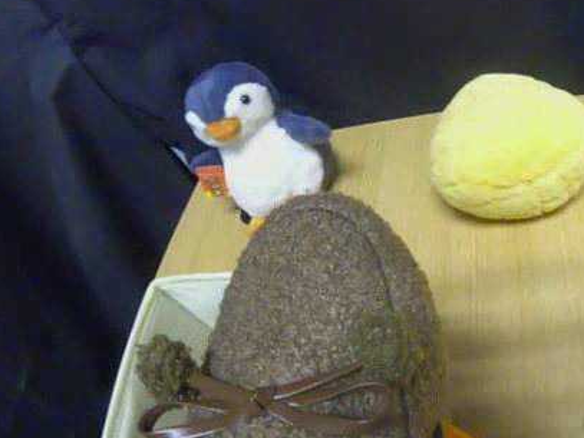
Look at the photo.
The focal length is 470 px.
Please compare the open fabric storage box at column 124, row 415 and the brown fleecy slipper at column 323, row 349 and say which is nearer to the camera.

brown fleecy slipper

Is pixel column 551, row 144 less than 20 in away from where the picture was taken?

yes

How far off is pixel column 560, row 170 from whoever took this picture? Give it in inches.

14.3

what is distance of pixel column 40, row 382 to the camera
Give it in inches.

28.4

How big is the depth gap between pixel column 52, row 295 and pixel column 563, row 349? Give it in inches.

19.5

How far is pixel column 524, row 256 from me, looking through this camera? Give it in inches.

15.9

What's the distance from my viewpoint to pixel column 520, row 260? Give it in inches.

15.9

